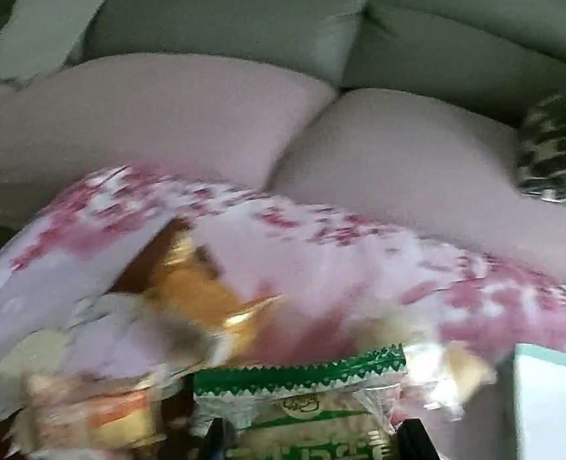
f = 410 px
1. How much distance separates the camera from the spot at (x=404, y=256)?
Approx. 400 millimeters
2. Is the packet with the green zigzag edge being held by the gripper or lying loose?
It appears to be held between the dark gripper tips.
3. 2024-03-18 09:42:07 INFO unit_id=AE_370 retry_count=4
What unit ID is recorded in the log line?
The unit ID recorded is AE_370.
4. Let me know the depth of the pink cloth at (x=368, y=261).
Approx. 388 millimeters
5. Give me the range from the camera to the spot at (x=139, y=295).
Approx. 314 millimeters
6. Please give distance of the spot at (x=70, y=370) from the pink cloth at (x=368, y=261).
Approx. 281 millimeters
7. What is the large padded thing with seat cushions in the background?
A sofa
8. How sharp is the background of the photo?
Blurry and soft
